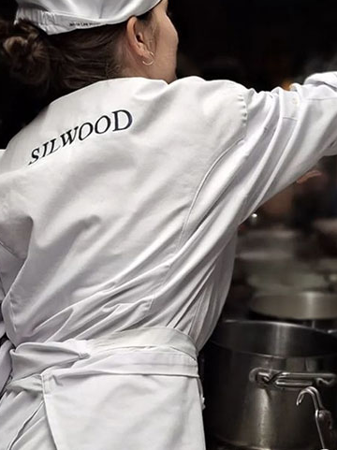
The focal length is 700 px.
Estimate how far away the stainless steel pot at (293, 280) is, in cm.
241.0
